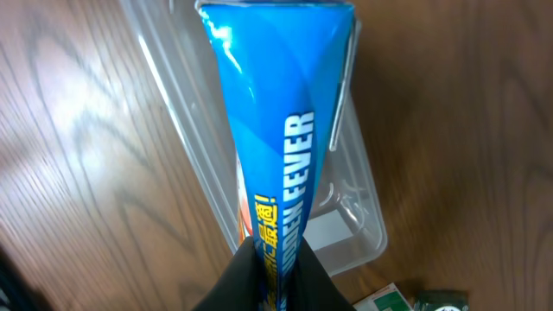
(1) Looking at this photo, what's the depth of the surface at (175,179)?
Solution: Roughly 32.1 centimetres from the viewpoint.
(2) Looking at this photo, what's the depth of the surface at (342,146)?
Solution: Roughly 32.7 centimetres from the viewpoint.
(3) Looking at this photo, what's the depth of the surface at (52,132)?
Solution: Roughly 29.7 centimetres from the viewpoint.
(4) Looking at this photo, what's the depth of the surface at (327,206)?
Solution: Roughly 34.4 centimetres from the viewpoint.
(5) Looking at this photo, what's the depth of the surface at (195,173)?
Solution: Roughly 32.1 centimetres from the viewpoint.
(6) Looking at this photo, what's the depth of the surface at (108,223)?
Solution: Roughly 32.7 centimetres from the viewpoint.
